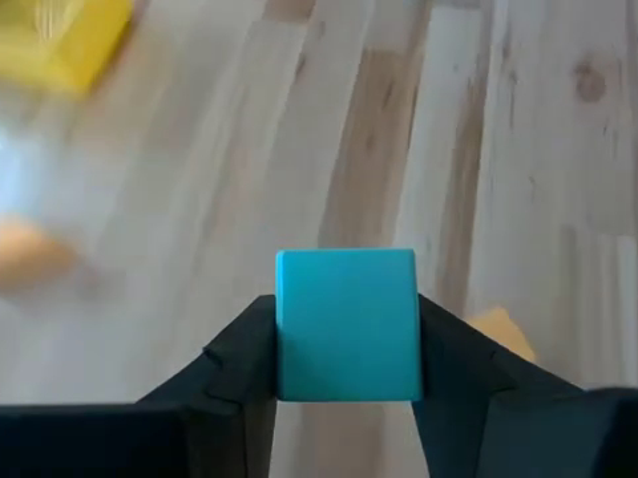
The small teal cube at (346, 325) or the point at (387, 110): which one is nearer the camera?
small teal cube at (346, 325)
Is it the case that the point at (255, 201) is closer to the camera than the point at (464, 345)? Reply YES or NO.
NO
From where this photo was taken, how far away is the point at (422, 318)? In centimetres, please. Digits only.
9.1
